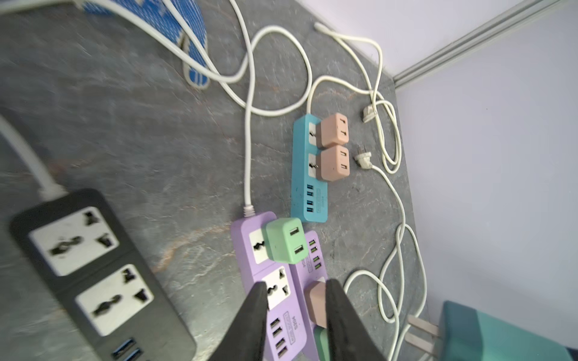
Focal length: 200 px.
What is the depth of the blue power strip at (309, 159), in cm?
29.2
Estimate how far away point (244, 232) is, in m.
0.22
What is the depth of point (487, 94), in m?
0.53
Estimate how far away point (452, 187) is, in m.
0.56
